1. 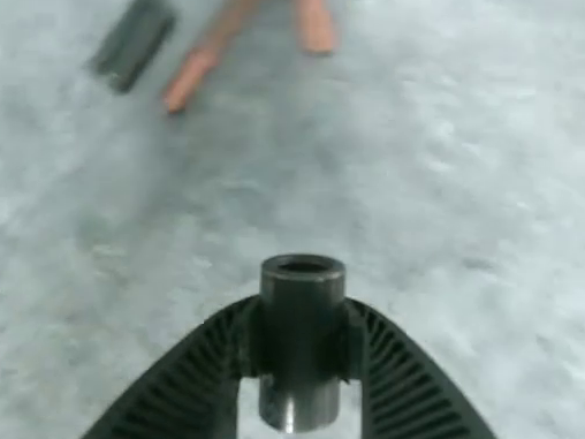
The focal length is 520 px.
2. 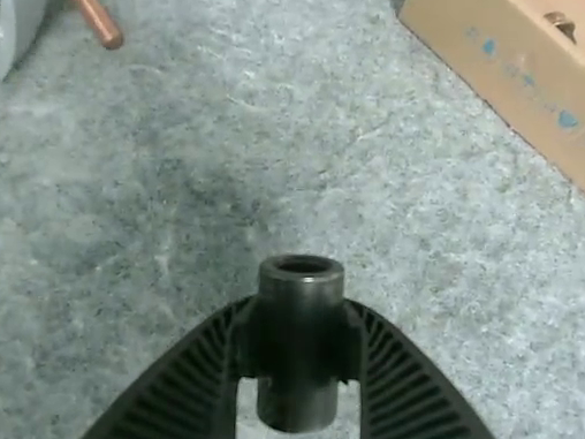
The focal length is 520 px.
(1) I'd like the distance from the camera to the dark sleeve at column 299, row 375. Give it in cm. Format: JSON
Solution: {"result_cm": 10.7}
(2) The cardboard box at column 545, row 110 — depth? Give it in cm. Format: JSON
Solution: {"result_cm": 21.2}
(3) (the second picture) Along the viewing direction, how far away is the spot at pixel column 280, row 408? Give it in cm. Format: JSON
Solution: {"result_cm": 11.1}
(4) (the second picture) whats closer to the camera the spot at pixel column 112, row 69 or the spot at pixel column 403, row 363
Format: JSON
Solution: {"result": "spot at pixel column 403, row 363"}
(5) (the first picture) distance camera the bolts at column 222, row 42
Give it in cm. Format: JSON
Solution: {"result_cm": 21.0}
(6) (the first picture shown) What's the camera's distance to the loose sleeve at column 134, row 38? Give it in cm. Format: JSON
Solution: {"result_cm": 19.7}
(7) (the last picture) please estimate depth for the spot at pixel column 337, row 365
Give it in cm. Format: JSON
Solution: {"result_cm": 11.1}
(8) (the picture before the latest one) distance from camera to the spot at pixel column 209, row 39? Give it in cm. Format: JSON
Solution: {"result_cm": 20.9}
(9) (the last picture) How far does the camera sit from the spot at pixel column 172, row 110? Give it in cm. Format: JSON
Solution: {"result_cm": 21.7}
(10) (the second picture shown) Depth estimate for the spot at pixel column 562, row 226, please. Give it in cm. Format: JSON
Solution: {"result_cm": 21.7}
